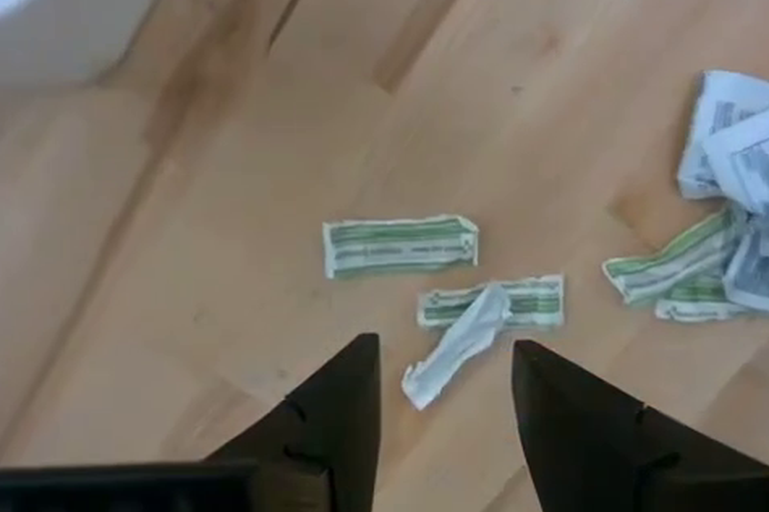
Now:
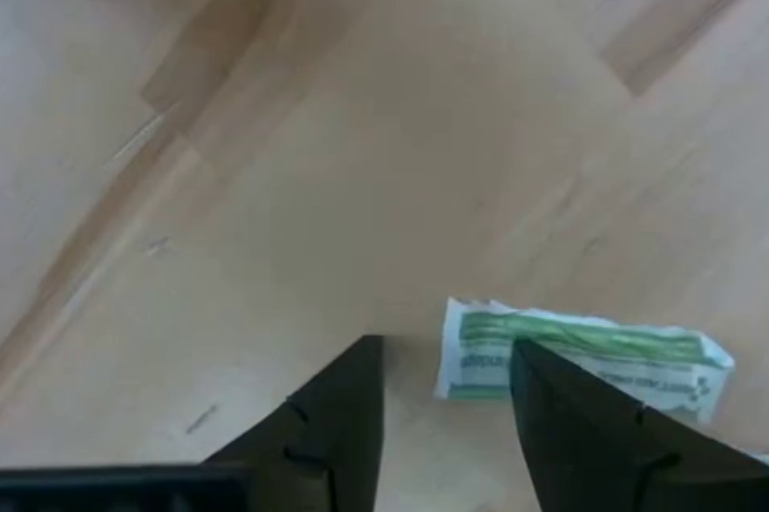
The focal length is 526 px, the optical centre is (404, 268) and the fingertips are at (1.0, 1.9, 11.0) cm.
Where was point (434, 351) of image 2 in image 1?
[319, 254]
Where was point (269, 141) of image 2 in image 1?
[211, 153]
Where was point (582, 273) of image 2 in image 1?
[388, 192]
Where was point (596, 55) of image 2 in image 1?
[368, 79]
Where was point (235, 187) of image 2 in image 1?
[197, 179]
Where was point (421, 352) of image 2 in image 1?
[313, 255]
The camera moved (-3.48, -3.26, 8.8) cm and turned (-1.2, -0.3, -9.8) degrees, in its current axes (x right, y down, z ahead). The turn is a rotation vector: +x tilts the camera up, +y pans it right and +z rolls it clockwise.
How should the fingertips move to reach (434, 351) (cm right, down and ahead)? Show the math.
Same point in image 1: (319, 254)
Lens distortion: small
With the camera's turn undone = (319, 254) rotated by (1.2, 0.3, 9.8) degrees = (326, 229)
Shift in y = 229 − 351 = -122 px
Pixels from centre = 229 − 268 = -39 px
Depth = (focal length × move down − pixels from centre × move ahead) ÷ shift = (526 × (-3.26) − (-39) × 8.8) ÷ (-122) = (-1714.76 − (-343.2)) ÷ (-122) = -1371.56 ÷ (-122) = 11.2 cm
Right of the camera = (x − centre x) × depth ÷ focal length = (434 − 404) × 11.2 ÷ 526 = 0.6 cm
Down from the camera = (y − centre y) × depth ÷ focal length = (351 − 268) × 11.2 ÷ 526 = 1.8 cm
From the fingertips = (right, down, depth) − fingertips = (0.6, 1.8, 11.2) − (1.0, 1.9, 11.0) = (-0.4, -0.1, 0.2) cm
Would the fingertips close on that exact spot? yes
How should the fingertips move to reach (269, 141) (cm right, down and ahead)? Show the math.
Same point in image 1: (211, 153)
Lens distortion: small
With the camera's turn undone = (211, 153) rotated by (1.2, 0.3, 9.8) degrees = (236, 111)
Shift in x = 236 − 269 = -33 px
Pixels from centre = 236 − 404 = -168 px
Depth = (focal length × move right − pixels from centre × move ahead) ÷ shift = (526 × (-3.48) − (-168) × 8.8) ÷ (-33) = (-1830.48 − (-1478.4)) ÷ (-33) = -352.08 ÷ (-33) = 10.7 cm
Right of the camera = (x − centre x) × depth ÷ focal length = (269 − 404) × 10.7 ÷ 526 = -2.7 cm
Down from the camera = (y − centre y) × depth ÷ focal length = (141 − 268) × 10.7 ÷ 526 = -2.6 cm
From the fingertips = (right, down, depth) − fingertips = (-2.7, -2.6, 10.7) − (1.0, 1.9, 11.0) = (-3.7, -4.5, -0.3) cm
Would the fingertips close on that exact spot? no
